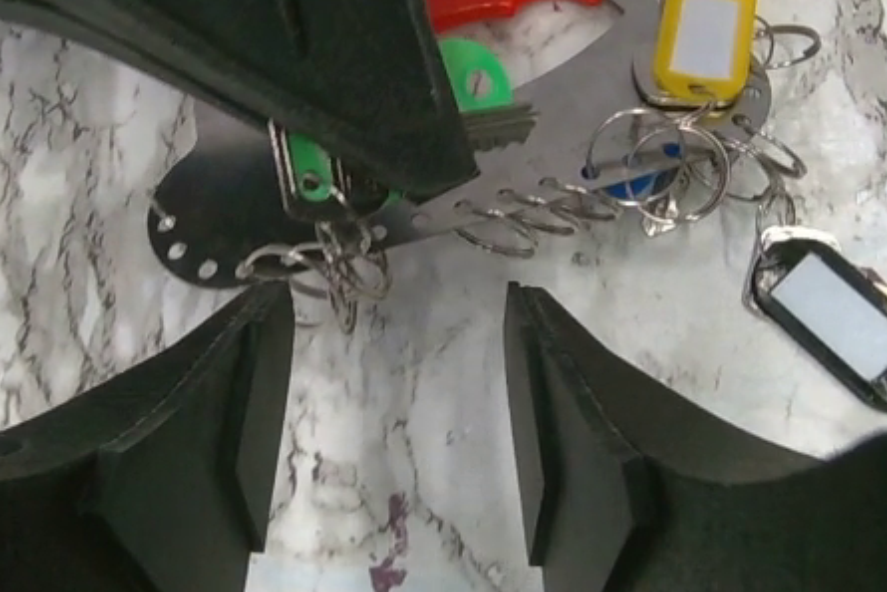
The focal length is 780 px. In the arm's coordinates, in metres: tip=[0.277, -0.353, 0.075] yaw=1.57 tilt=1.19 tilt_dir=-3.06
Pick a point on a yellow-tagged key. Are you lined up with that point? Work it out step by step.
Yellow-tagged key: at (708, 12)
Where the gripper would land if it went straight down: (452, 344)
Offset right in the image ≈ 0.068 m
Offset up in the image ≈ 0.074 m
Image right, in the arm's axes = (cos(yaw), sin(yaw)) = (cos(1.57), sin(1.57)) = (0.001, 1.000)
Image up, in the arm's axes = (-sin(yaw), cos(yaw)) = (-1.000, 0.001)
Move = offset right × image right + offset up × image up = 0.068 × (0.001, 1.000) + 0.074 × (-1.000, 0.001) = (-0.074, 0.068) m
Goal = tip + move = (0.277, -0.353) + (-0.074, 0.068) = (0.203, -0.285) m
Distance to move = √((-0.074)² + 0.068²) = 0.100 m
Lined up (within 0.02 m)? 0.100 ≥ 0.02, so no
